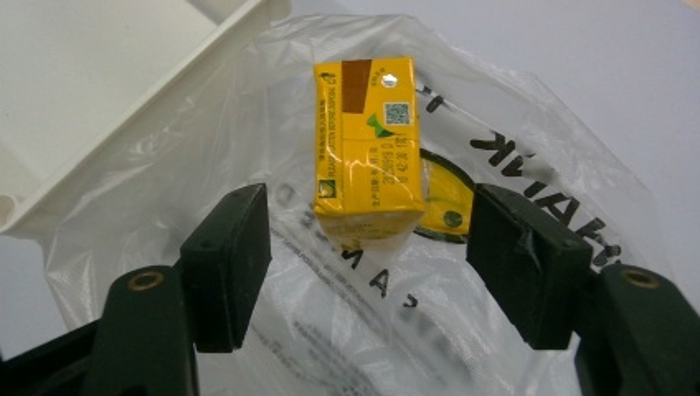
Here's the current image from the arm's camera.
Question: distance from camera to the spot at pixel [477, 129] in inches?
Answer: 8.8 inches

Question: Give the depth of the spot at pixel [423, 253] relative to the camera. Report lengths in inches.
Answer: 8.9 inches

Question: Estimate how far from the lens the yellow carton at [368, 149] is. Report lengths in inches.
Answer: 5.2 inches

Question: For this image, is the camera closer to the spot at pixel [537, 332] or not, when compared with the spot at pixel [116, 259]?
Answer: yep

